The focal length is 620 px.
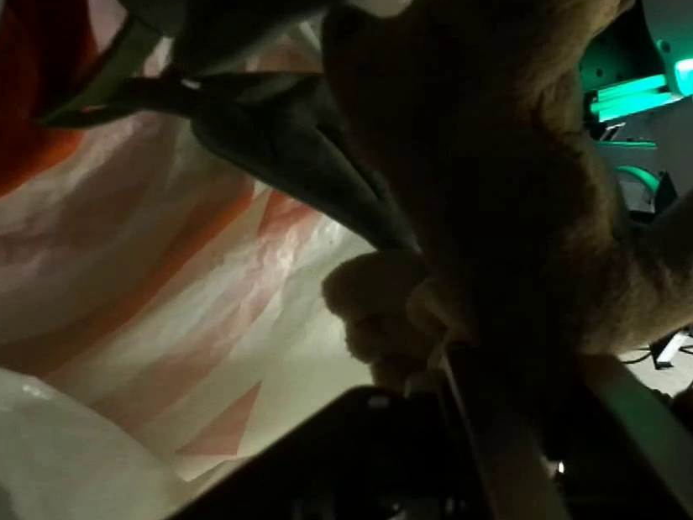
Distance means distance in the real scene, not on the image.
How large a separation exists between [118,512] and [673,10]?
50.7 centimetres

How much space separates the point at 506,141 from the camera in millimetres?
117

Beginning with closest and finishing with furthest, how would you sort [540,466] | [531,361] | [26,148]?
[540,466] → [531,361] → [26,148]

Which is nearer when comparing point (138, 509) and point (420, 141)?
point (420, 141)

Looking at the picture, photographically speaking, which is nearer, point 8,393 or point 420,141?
point 420,141

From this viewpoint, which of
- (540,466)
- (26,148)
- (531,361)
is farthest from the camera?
(26,148)

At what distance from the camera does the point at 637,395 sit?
4.29 inches

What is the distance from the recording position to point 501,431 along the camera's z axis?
10.0 cm

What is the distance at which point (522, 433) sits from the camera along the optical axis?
0.327 ft

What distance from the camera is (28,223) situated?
240mm

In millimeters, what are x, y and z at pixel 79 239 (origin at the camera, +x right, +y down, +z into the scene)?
(-104, -8, 249)

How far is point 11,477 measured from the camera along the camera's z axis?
0.795 feet

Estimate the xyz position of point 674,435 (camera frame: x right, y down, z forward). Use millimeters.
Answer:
(54, 29, 98)

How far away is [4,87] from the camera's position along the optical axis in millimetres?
223

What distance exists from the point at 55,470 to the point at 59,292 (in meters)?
0.070

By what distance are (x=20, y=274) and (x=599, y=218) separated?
211mm

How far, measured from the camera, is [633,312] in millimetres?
116

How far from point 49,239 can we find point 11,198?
19 mm

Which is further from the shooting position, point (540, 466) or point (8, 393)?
point (8, 393)

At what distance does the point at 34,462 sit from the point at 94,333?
2.09 inches

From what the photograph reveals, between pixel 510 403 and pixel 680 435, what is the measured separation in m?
0.028

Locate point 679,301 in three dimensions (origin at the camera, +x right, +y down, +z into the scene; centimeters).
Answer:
(6.6, 0.8, 11.9)

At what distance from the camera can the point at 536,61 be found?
11.2 centimetres
